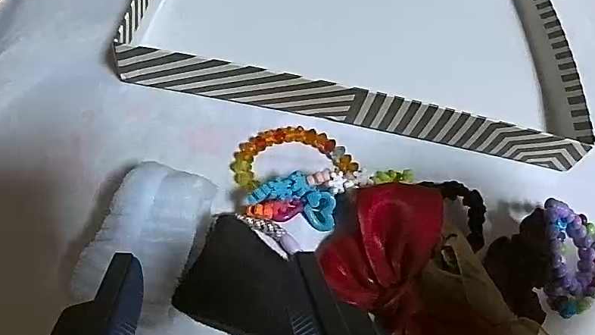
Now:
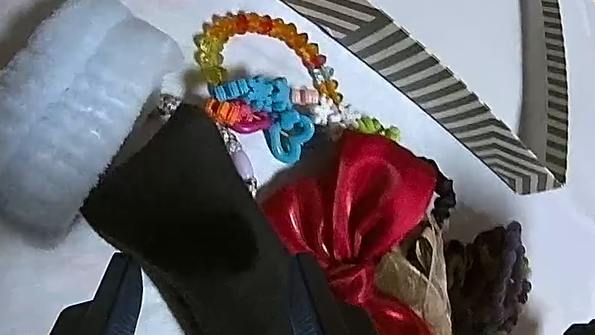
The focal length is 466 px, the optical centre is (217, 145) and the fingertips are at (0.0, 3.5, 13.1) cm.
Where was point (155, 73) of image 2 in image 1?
[197, 202]
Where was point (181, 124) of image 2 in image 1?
[219, 229]
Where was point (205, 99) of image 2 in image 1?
[246, 207]
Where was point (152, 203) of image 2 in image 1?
[220, 287]
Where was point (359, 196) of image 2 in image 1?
[386, 234]
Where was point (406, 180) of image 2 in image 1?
[417, 208]
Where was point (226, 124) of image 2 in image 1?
[267, 219]
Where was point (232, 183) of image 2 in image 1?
[268, 256]
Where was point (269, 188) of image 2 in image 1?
[318, 252]
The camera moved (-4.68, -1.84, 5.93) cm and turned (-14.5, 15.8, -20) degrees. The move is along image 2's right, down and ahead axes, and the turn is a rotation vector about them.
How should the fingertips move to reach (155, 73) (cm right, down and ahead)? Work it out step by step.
Match in image 1: (197, 202)
Lens distortion: small
With the camera's turn undone = (197, 202) rotated by (14.5, -15.8, 20) degrees = (66, 51)
Parallax in x = 66 - 155 = -89 px
Pixels from centre = 66 - 217 = -151 px
Depth = (focal length * move right - pixels from centre * move ahead) / parallax = (466 * (-4.68) - (-151) * 5.93) / (-89) = (-2180.88 - (-895.43)) / (-89) = -1285.45 / (-89) = 14.4 cm
Right of the camera = (x - centre x) * depth / focal length = (155 - 217) * 14.4 / 466 = -1.9 cm
Down from the camera = (y - centre y) * depth / focal length = (73 - 145) * 14.4 / 466 = -2.2 cm
Offset = (right, down, depth) - fingertips = (-1.9, -2.2, 14.4) - (0.0, 3.5, 13.1) = (-1.9, -5.7, 1.3) cm
Would the fingertips close on that exact spot? no
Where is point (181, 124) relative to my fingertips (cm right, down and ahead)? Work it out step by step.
Match in image 1: (219, 229)
Lens distortion: small
With the camera's turn undone = (219, 229) rotated by (14.5, -15.8, 20) degrees = (81, 85)
Parallax in x = 81 - 181 = -100 px
Pixels from centre = 81 - 217 = -136 px
Depth = (focal length * move right - pixels from centre * move ahead) / parallax = (466 * (-4.68) - (-136) * 5.93) / (-100) = (-2180.88 - (-806.48)) / (-100) = -1374.4 / (-100) = 13.7 cm
Right of the camera = (x - centre x) * depth / focal length = (181 - 217) * 13.7 / 466 = -1.1 cm
Down from the camera = (y - centre y) * depth / focal length = (124 - 145) * 13.7 / 466 = -0.6 cm
Offset = (right, down, depth) - fingertips = (-1.1, -0.6, 13.7) - (0.0, 3.5, 13.1) = (-1.1, -4.1, 0.6) cm
Would the fingertips close on that exact spot? no
